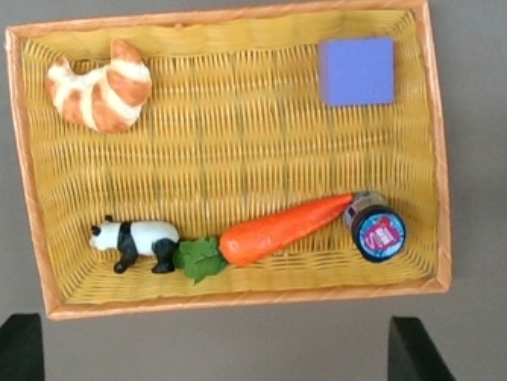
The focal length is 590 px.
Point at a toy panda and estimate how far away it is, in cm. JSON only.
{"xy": [134, 237], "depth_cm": 59.3}
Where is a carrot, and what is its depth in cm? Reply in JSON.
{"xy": [252, 240], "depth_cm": 58.9}
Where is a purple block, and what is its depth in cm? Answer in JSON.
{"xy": [357, 76], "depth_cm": 54.3}
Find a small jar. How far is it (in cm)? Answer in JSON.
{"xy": [377, 228], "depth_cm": 53.4}
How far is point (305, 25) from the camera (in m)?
0.56
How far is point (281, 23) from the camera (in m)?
0.56
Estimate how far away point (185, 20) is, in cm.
54.9
